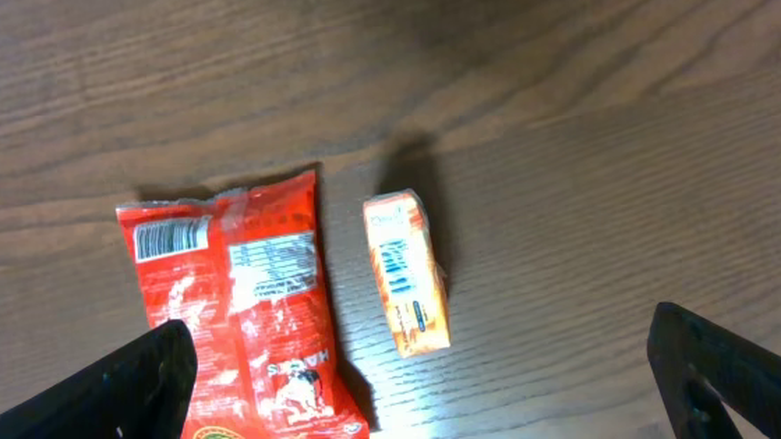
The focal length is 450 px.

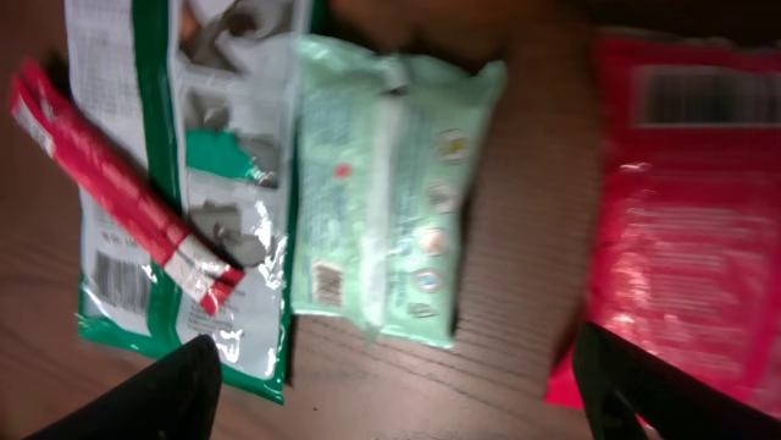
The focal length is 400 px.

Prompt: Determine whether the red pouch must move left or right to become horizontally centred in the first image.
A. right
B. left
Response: A. right

